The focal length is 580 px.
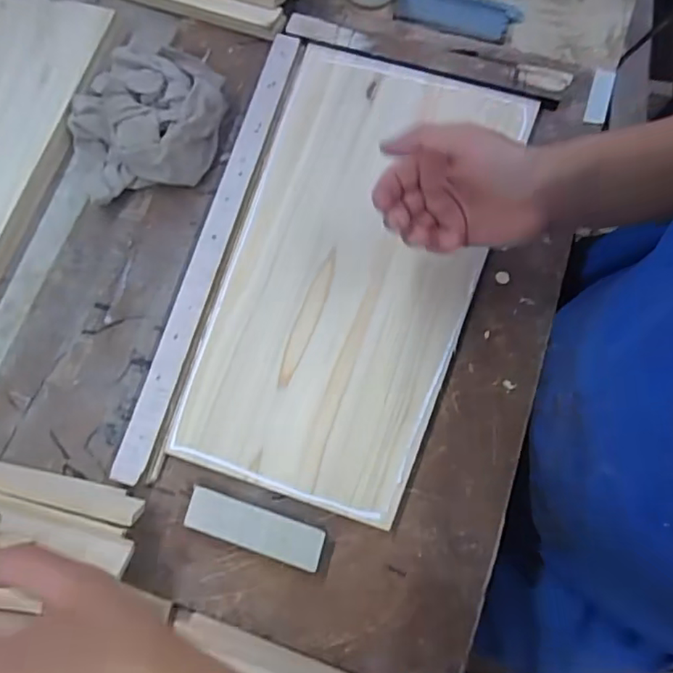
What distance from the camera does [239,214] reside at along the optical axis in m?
0.540

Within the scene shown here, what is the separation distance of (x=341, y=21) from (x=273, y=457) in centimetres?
45.7

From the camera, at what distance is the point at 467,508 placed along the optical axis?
46.8 centimetres

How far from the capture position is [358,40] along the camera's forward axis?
0.589 meters

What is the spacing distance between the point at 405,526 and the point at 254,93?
43.1 centimetres

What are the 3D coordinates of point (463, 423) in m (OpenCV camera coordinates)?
(0.107, 0.073, 0.488)

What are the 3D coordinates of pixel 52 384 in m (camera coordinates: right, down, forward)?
(-0.248, 0.042, 0.507)

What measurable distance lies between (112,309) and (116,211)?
98mm

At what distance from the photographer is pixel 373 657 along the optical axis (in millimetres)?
441

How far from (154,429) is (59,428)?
8.7cm

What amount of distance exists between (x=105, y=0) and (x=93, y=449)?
486 millimetres

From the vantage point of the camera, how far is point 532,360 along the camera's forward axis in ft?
1.676

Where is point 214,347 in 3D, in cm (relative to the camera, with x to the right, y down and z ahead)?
(-10.6, 0.9, 50.5)

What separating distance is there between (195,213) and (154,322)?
11.4 centimetres

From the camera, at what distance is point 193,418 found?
48.7 cm

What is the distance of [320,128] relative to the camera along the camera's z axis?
568 mm

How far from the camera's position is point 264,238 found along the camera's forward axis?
523 millimetres

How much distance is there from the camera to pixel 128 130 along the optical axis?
527mm

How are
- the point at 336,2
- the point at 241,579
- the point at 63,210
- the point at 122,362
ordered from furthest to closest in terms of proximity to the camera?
the point at 336,2 → the point at 63,210 → the point at 122,362 → the point at 241,579

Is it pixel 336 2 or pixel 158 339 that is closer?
pixel 158 339

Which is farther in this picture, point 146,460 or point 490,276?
point 490,276

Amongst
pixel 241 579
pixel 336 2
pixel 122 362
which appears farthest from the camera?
pixel 336 2

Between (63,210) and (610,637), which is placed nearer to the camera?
(610,637)
